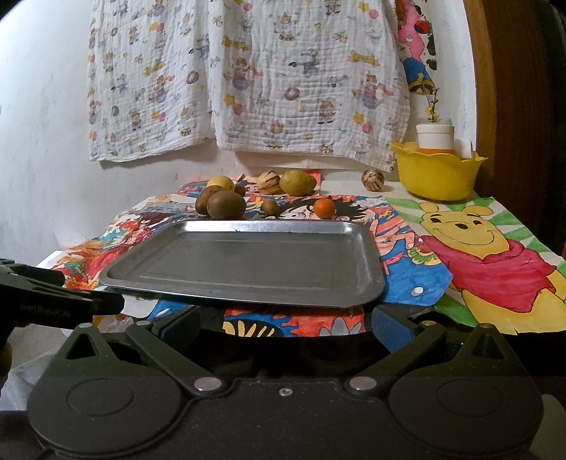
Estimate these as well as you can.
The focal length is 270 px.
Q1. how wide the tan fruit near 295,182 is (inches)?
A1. 2.9

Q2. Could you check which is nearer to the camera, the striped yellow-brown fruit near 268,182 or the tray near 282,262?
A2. tray

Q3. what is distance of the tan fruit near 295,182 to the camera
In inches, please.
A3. 20.1

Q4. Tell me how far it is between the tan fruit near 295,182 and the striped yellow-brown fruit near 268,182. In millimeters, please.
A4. 65

